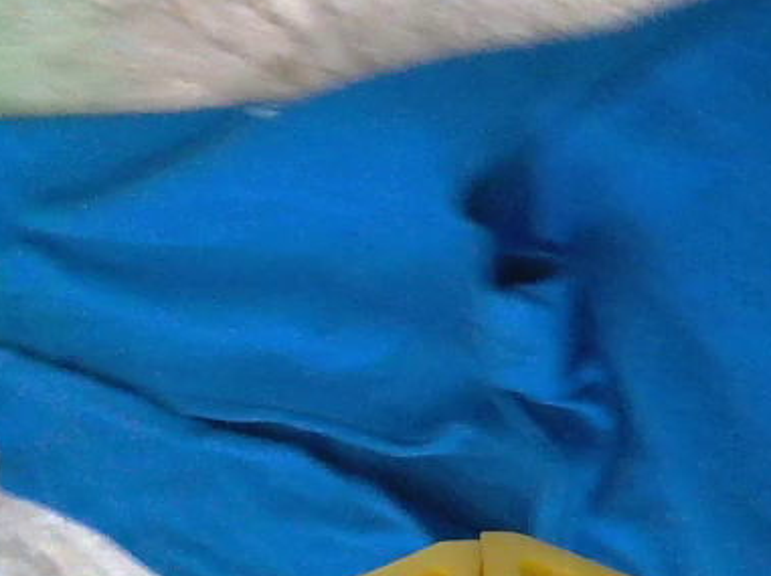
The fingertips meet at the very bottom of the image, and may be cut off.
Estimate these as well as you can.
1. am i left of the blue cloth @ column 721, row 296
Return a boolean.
True
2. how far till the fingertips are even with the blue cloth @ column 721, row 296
6.3 centimetres along the approach axis.
